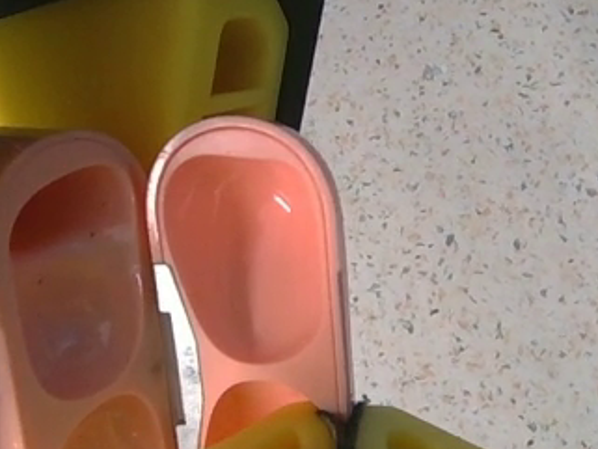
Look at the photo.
how far away is point 500,189 from the camera in this shot
Answer in a sentence.
Point 500,189 is at a depth of 29.1cm.
camera to point 304,2 distance pls
Answer in a sentence.
The camera depth at point 304,2 is 10.3cm.
Check: point 325,394 nearer than 4cm to camera? (Y/N)
N.
How far back from the lens is point 451,205? Answer in a sentence.
Point 451,205 appears at a camera distance of 29.6cm.
What's the distance from my viewpoint to point 15,163? Answer in a sentence.
Looking through the camera, point 15,163 is about 7.5cm away.
depth from camera for point 297,192
Answer in a sentence.
Relative to the camera, point 297,192 sits at a depth of 7.8cm.
What's the camera's distance to point 47,403? Answer in a sentence.
From the lens, point 47,403 is about 8.2cm away.
Measure the straight-line distance from point 451,205 to point 15,163. Answer in a sentence.
The 3D distance between point 451,205 and point 15,163 comes to 23.9cm.
